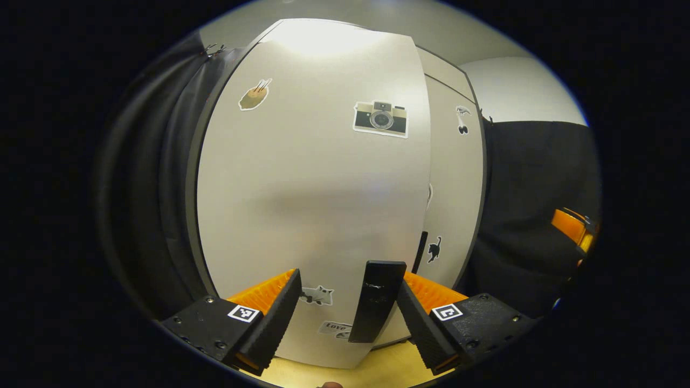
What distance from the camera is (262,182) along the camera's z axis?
0.151 meters

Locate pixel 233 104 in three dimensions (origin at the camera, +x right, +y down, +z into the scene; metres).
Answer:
(-0.132, -0.122, 0.145)

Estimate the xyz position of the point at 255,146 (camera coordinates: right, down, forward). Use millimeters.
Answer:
(-89, -55, 150)

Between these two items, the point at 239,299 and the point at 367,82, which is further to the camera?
the point at 367,82

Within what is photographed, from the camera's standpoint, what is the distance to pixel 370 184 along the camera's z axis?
0.152 metres

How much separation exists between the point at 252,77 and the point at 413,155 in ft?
0.727

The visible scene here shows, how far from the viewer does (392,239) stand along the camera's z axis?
0.506 ft

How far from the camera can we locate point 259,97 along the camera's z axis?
0.146 metres

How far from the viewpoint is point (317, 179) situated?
152 mm

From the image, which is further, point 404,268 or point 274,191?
point 274,191

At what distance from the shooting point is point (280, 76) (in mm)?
146

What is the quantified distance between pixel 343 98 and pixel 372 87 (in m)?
0.036

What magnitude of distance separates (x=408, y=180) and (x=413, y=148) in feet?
0.119

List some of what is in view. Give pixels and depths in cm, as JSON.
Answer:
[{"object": "dark door handle", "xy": [377, 299], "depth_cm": 12.2}]

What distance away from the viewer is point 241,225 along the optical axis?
0.153 metres

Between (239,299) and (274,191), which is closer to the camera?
(239,299)

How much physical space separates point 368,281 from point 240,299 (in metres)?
0.098

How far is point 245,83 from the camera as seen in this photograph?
0.470 ft
